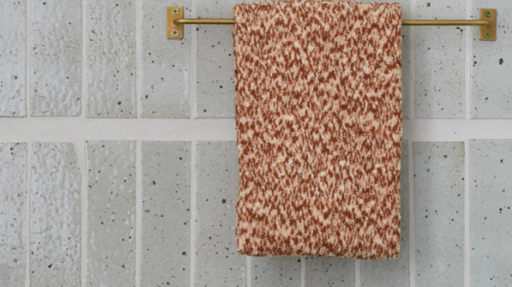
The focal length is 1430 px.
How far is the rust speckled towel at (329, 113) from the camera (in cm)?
188.5
